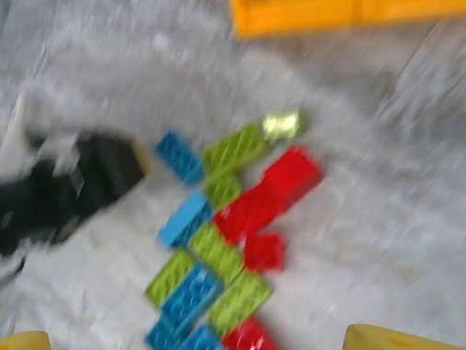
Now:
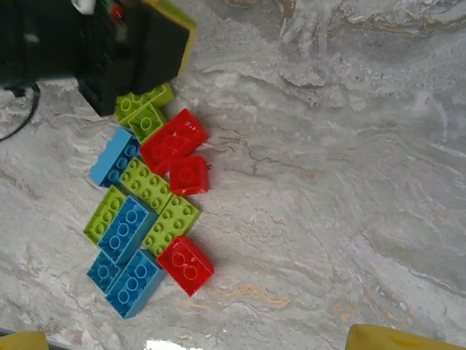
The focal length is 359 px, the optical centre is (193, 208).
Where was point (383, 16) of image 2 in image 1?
out of view
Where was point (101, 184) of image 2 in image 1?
[168, 245]
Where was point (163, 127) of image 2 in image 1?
[241, 198]
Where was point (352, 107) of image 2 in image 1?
[459, 207]
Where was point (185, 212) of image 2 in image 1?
[256, 292]
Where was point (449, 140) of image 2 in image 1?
out of view
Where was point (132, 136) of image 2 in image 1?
[207, 203]
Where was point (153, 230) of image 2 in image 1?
[219, 305]
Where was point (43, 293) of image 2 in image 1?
[94, 347]
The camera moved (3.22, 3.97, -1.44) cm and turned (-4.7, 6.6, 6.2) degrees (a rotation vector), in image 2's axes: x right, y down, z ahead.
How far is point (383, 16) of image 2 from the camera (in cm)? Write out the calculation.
Same point in image 1: out of view, so can't triangulate
Depth by eye ≈ 29.7 cm
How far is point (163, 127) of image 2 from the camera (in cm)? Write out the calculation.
Same point in image 1: (241, 198)
Lens distortion: small
Without the rotation = (241, 198) rotated by (4.7, -6.6, -6.2) degrees = (197, 166)
Parallax in y = 166 - 127 = 39 px
Pixels from centre = 166 - 208 = -42 px
Depth = (focal length * move down - pixels from centre * move ahead) / parallax = (359 * 3.97 - (-42) * (-1.44)) / 39 = (1425.23 - 60.48) / 39 = 1364.75 / 39 = 35.0 cm
